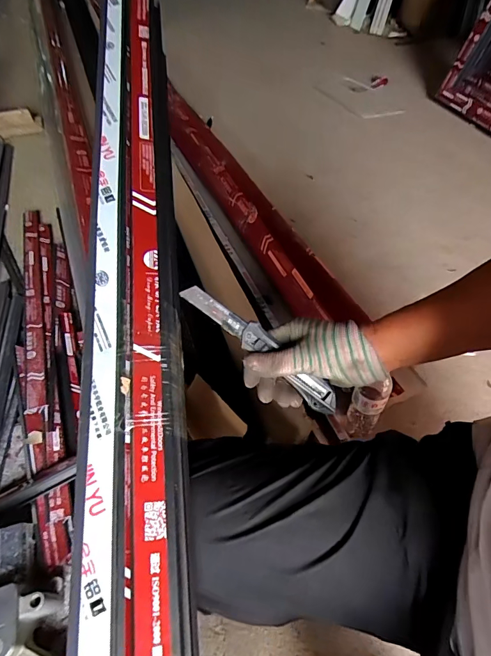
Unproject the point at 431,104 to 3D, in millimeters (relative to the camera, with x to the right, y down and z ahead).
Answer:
(854, -1016, 1792)

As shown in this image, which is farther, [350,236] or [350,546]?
[350,236]

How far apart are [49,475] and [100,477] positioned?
1.709ft

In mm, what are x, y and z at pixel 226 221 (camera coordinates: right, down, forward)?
(-61, -347, 1300)

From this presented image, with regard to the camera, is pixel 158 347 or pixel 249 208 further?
pixel 249 208

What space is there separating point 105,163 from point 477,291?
1.332ft

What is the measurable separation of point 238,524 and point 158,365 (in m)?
0.149

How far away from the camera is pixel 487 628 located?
0.264 metres

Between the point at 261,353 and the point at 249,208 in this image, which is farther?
the point at 249,208

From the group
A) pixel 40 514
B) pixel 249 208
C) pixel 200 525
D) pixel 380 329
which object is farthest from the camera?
pixel 249 208

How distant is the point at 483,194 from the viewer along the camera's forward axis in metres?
1.471

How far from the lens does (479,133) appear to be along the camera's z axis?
1.580 m

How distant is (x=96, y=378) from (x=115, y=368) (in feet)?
0.057

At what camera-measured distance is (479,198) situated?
4.823 ft

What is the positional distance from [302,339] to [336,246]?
0.851 metres

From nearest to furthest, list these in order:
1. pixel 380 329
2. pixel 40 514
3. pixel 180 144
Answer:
pixel 380 329 → pixel 40 514 → pixel 180 144

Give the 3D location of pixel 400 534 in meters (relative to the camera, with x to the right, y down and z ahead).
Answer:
(0.134, 0.178, 0.321)

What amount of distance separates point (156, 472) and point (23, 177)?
1.633m

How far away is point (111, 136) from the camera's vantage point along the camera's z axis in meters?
0.454

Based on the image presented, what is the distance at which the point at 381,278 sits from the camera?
1128 millimetres

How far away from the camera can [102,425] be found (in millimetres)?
310

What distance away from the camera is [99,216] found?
40.6cm

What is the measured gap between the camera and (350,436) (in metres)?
0.792
